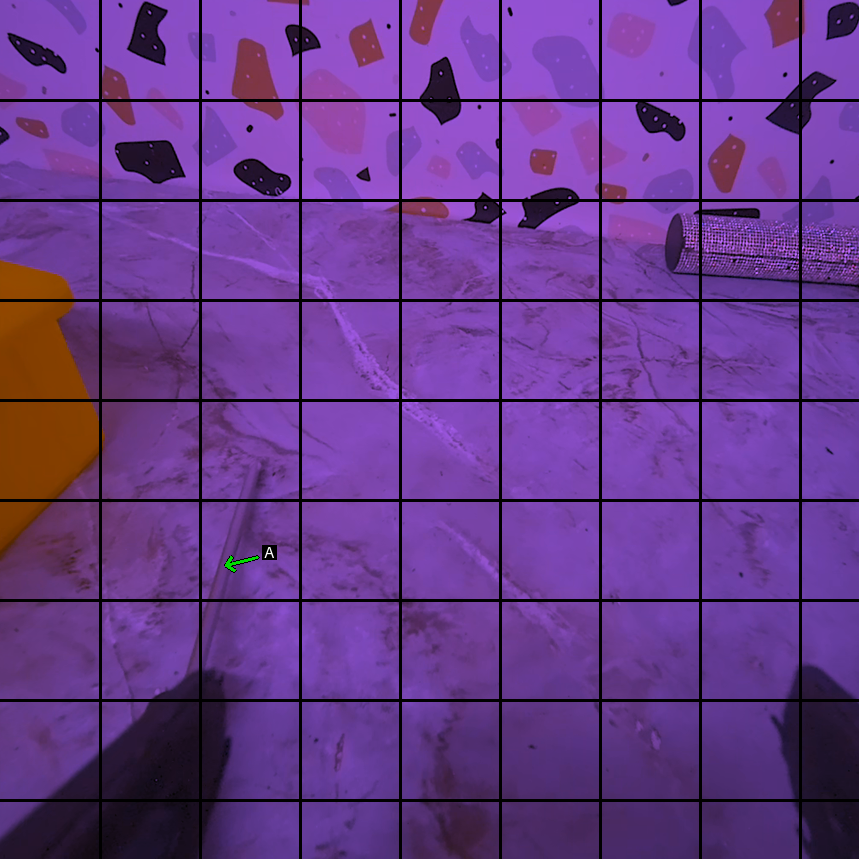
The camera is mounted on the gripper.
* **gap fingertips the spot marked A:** 15.1 cm
